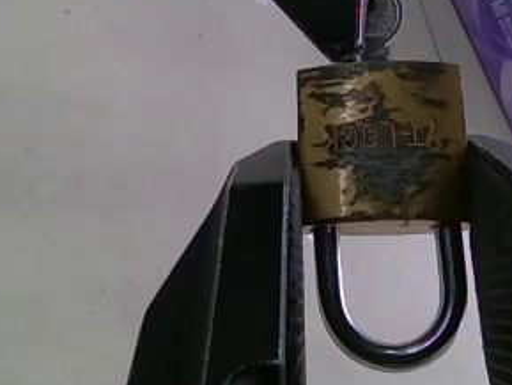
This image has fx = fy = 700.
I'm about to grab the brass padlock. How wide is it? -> 0.9 inches.
